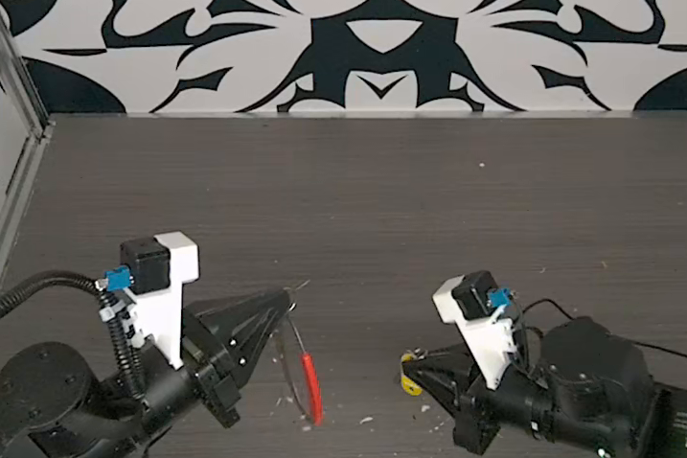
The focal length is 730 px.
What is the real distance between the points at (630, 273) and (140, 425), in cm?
77.3
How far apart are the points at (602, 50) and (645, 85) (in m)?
0.116
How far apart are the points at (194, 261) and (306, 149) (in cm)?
73.9
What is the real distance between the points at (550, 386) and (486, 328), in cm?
7.1
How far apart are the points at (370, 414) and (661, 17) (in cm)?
75.1
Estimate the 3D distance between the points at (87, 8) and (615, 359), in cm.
92.8
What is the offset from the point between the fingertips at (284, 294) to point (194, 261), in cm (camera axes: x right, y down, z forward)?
-5.6, -3.6, -8.3
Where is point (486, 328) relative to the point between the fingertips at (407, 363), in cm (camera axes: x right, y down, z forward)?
5.7, -5.2, -9.7
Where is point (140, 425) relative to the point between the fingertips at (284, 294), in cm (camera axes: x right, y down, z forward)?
-9.4, 8.1, -8.3
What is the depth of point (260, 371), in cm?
57.5
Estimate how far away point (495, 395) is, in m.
0.609
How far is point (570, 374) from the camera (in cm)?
51.5
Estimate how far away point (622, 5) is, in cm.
112.5
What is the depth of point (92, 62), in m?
1.192
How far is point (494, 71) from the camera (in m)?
1.212
